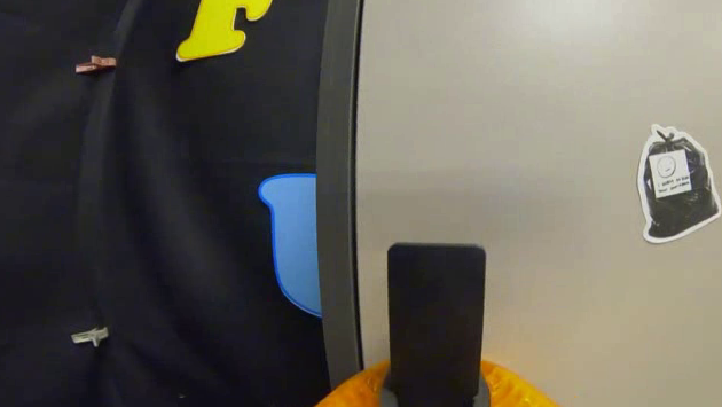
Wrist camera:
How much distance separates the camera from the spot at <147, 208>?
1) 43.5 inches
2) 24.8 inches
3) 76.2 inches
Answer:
2
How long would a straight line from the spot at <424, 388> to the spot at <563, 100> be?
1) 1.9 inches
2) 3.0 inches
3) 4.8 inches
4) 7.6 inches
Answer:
3
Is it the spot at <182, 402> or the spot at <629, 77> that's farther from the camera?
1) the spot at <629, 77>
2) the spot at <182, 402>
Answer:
2
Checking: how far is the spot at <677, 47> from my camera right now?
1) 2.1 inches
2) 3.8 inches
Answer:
2
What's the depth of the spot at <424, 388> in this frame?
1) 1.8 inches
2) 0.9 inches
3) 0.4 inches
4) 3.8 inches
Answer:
4
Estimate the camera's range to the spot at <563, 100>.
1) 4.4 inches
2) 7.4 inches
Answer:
1
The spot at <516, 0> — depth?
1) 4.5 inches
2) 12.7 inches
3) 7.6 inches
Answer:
1
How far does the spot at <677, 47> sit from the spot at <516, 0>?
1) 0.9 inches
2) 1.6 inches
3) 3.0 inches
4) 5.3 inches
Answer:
3
